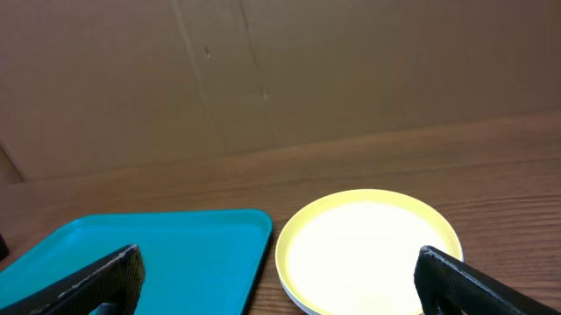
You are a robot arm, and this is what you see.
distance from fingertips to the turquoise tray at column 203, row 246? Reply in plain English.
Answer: The turquoise tray is 33.2 centimetres away.
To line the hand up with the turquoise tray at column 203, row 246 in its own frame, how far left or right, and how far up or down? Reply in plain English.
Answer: Shift 10.5 centimetres to the left and 20.8 centimetres down.
